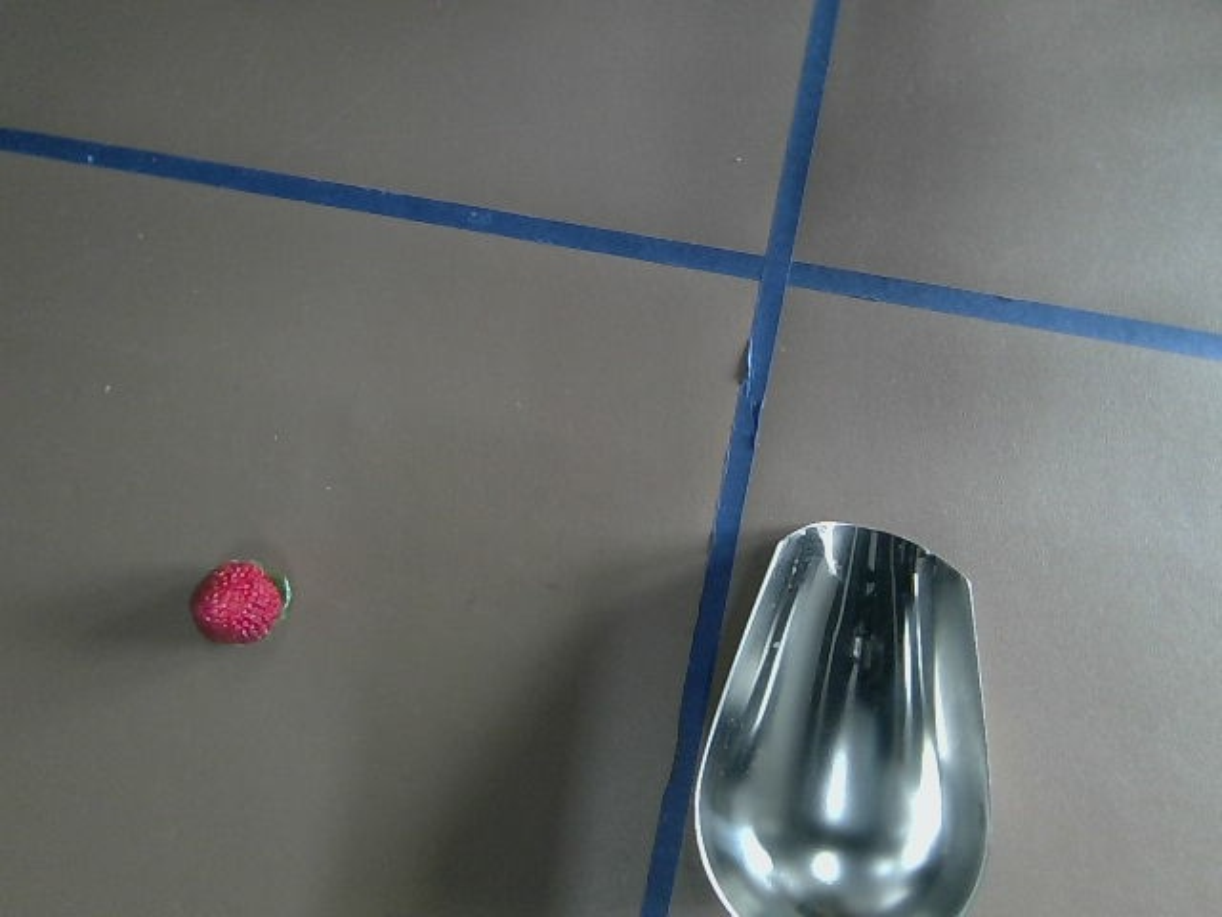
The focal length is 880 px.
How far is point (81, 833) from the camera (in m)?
0.350
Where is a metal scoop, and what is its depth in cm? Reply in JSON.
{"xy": [842, 791], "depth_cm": 31.0}
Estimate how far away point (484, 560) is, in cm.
34.8
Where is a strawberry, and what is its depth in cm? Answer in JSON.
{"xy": [239, 600], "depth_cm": 32.6}
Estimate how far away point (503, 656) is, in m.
0.345
